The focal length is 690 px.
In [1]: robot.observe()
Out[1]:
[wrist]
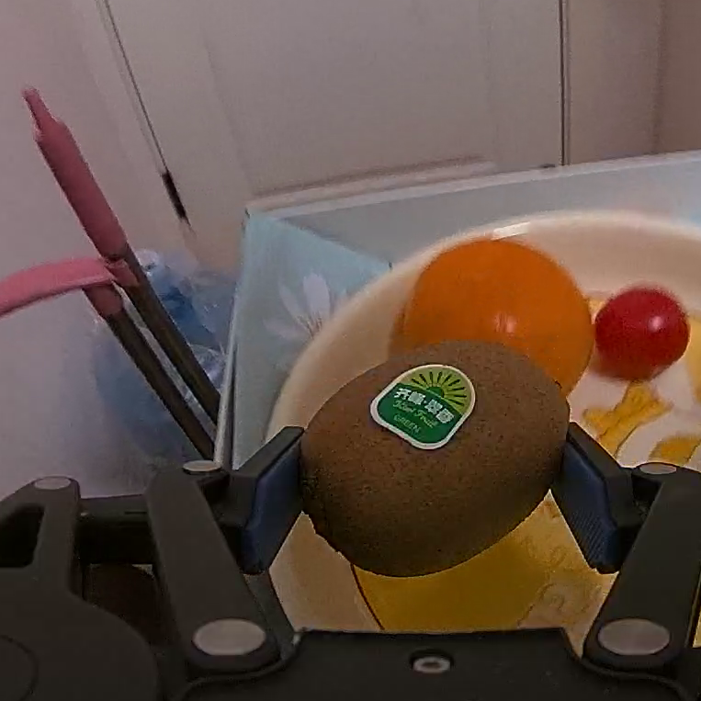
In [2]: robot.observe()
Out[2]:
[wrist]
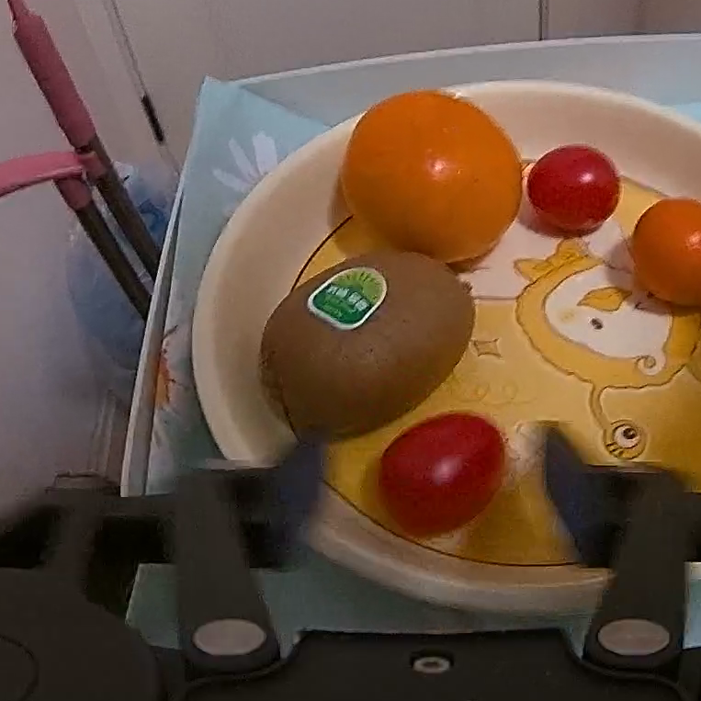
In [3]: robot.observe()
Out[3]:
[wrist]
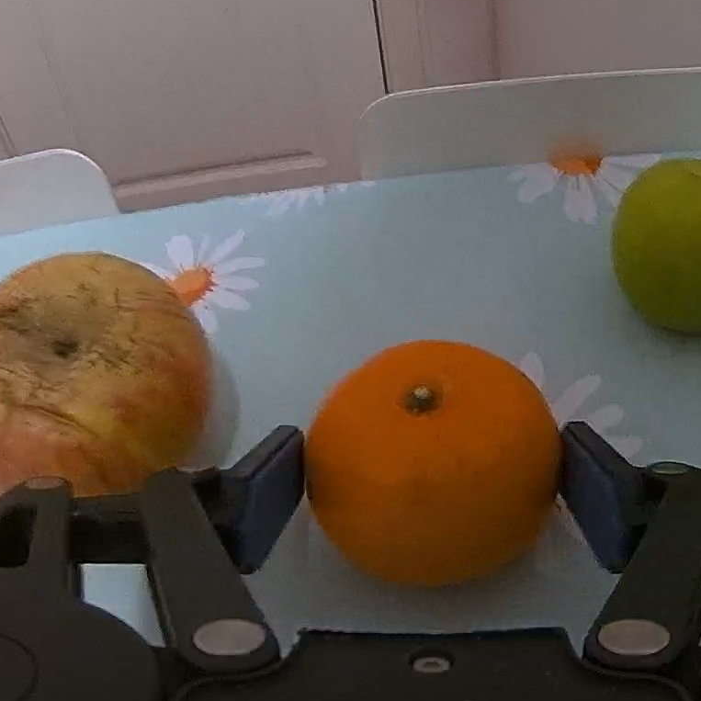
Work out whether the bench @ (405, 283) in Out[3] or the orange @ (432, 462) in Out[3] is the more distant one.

The bench

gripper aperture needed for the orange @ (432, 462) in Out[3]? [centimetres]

5.2 cm

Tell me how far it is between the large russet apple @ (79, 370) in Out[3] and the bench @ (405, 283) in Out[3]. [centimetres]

11.4 cm

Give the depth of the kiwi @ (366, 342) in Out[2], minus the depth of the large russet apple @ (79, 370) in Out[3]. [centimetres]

4.1 cm

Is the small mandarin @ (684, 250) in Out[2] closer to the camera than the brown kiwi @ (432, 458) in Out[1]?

No

